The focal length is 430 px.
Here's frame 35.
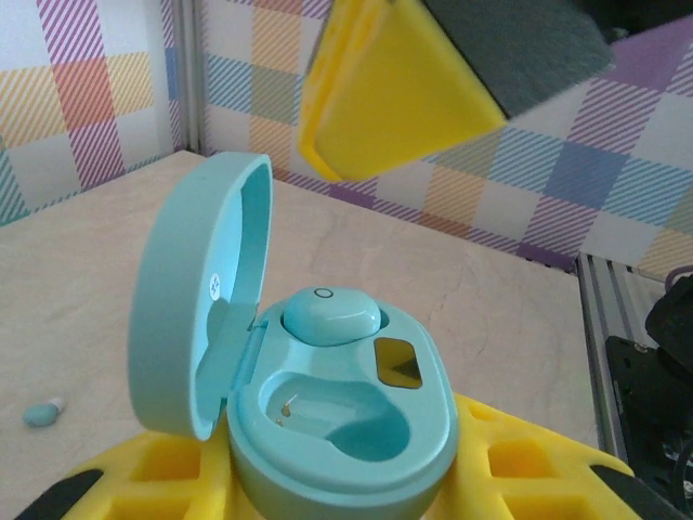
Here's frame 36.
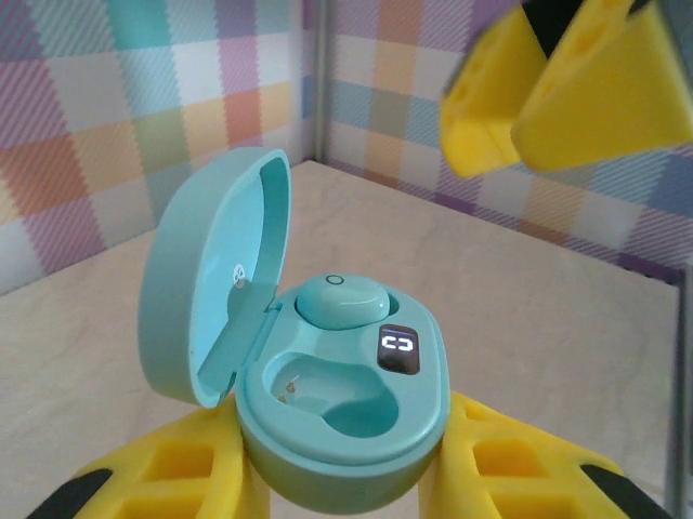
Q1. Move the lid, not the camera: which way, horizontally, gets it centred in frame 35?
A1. Right.

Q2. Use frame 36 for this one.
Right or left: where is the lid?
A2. Left.

